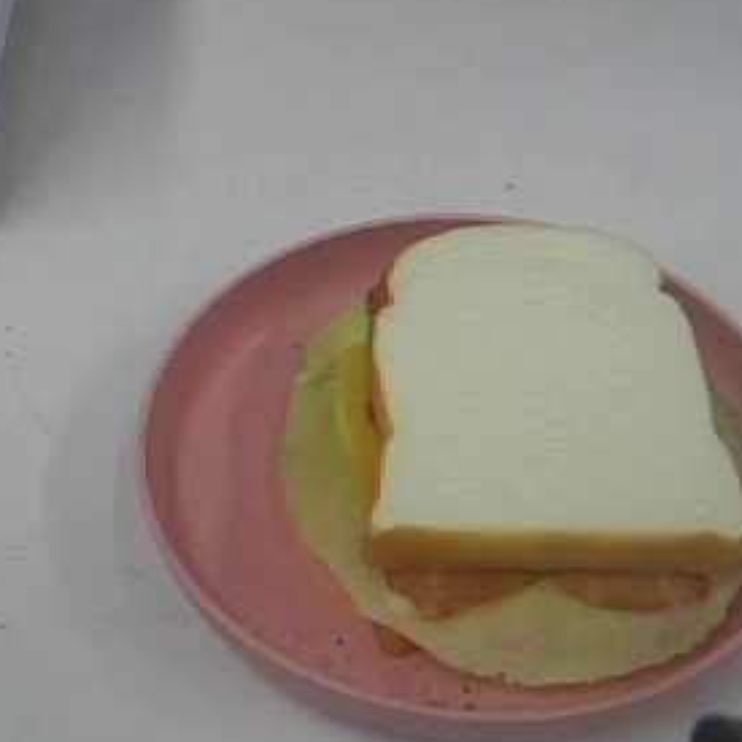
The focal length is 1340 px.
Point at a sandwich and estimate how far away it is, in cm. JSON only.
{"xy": [530, 492], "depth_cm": 38.2}
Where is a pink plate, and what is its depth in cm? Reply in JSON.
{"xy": [236, 549], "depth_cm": 43.2}
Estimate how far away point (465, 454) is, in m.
0.391
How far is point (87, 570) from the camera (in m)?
0.435
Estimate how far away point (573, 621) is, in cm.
38.9
